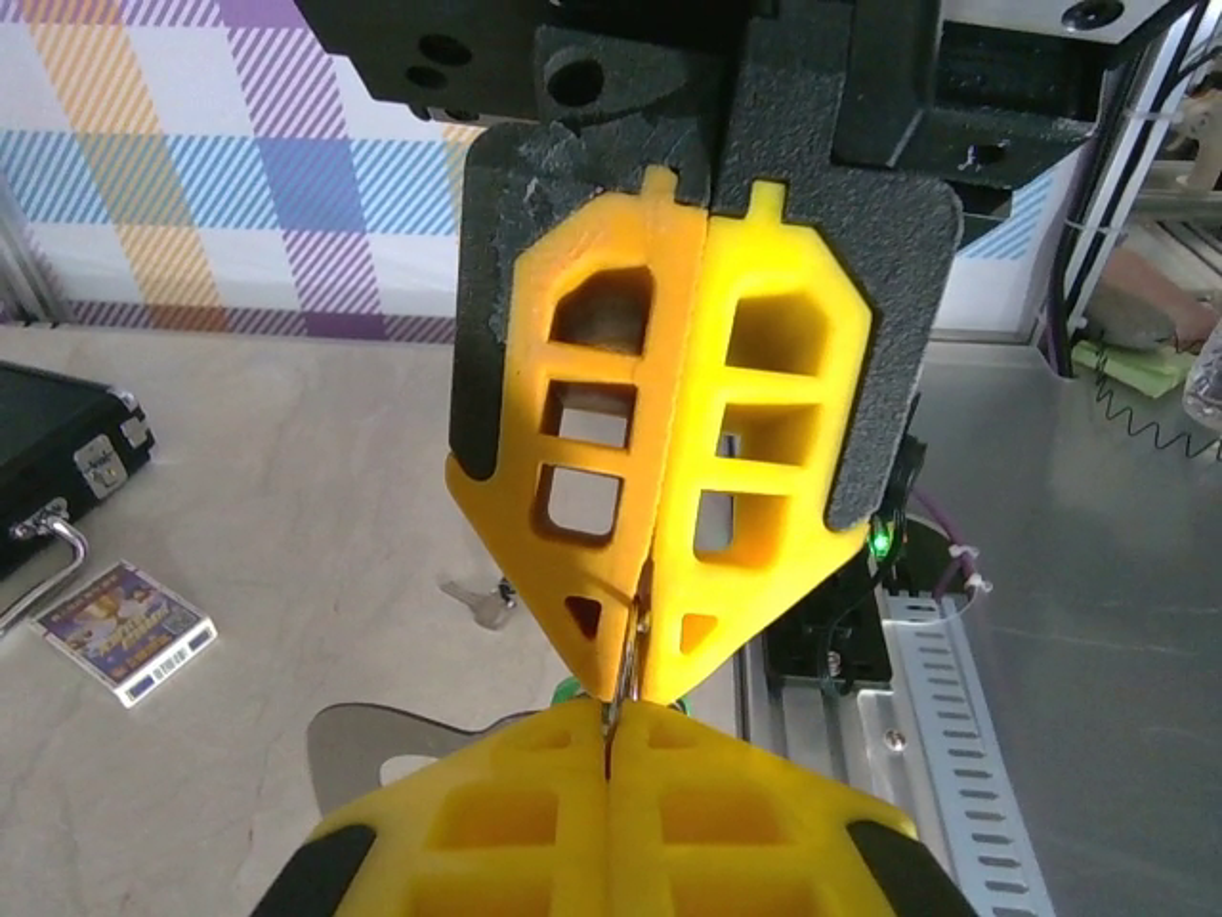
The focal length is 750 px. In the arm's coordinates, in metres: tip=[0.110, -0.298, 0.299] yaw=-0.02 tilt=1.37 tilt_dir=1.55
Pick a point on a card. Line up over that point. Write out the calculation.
Card: pixel (125, 631)
Going straight down, the gripper lands: below the image
Offset right in the image: about -0.278 m
Offset up in the image: about 0.229 m
Image right, in the arm's axes = (cos(yaw), sin(yaw)) = (cos(-0.02), sin(-0.02)) = (1.000, -0.020)
Image up, in the arm's axes = (-sin(yaw), cos(yaw)) = (0.020, 1.000)
Move = offset right * image right + offset up * image up = -0.278 * (1.000, -0.020) + 0.229 * (0.020, 1.000) = (-0.273, 0.235) m
Target = tip + move = (0.110, -0.298) + (-0.273, 0.235) = (-0.163, -0.063) m
Distance to move = sqrt((-0.273)^2 + 0.235^2) = 0.360 m
Lined up already (within 0.02 m)? 0.360 >= 0.02, so no
